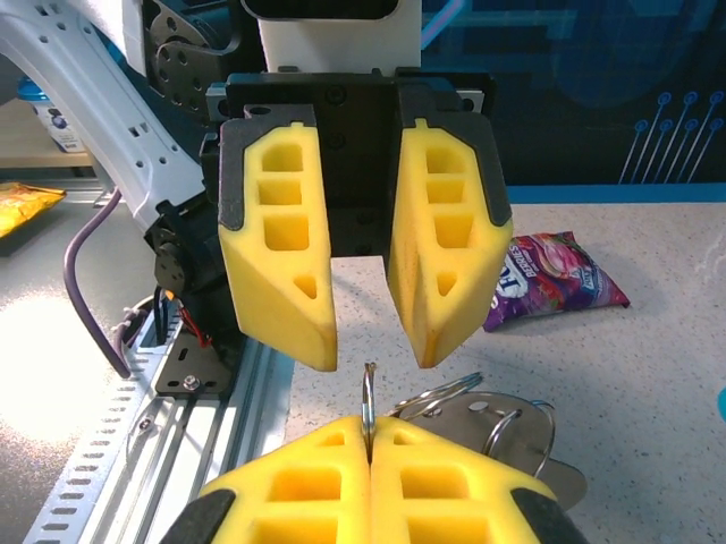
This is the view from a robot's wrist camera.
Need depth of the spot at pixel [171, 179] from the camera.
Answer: The camera is 14.4in from the spot at pixel [171, 179].
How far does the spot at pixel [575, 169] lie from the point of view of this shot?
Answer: It's about 27.7in away.
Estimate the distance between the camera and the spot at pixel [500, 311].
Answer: I'd estimate 18.1in.
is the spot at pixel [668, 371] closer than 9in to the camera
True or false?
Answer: false
